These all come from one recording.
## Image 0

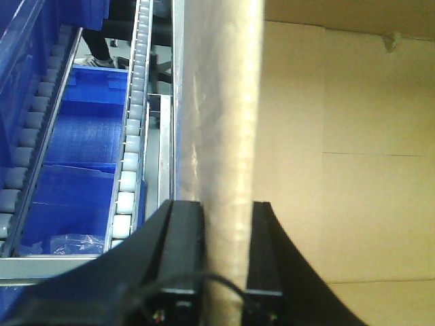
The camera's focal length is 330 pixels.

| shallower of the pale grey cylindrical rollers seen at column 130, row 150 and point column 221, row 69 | point column 221, row 69 |
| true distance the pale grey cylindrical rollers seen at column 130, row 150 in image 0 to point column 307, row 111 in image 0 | 32.6 cm |
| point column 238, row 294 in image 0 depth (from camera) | 7.8 cm |
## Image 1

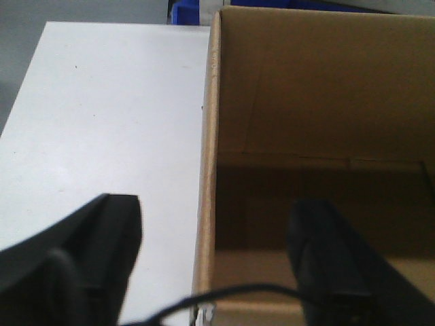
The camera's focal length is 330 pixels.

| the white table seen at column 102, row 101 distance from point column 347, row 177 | 41.2 cm |
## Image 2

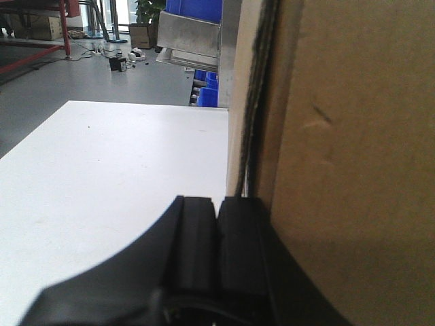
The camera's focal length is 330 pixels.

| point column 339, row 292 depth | 11.5 cm |
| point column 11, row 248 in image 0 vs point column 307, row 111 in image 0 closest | point column 307, row 111 in image 0 |
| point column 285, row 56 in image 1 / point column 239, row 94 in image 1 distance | 7.0 cm |
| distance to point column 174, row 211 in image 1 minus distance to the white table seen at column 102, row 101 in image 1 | -10.5 cm |
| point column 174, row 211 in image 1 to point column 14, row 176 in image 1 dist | 24.3 cm |
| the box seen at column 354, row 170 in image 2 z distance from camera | 10.0 cm |
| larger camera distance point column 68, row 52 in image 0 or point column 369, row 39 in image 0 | point column 68, row 52 in image 0 |
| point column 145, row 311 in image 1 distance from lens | 40.4 cm |
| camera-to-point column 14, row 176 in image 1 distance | 49.9 cm |
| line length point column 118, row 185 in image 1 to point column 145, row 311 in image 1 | 17.9 cm |
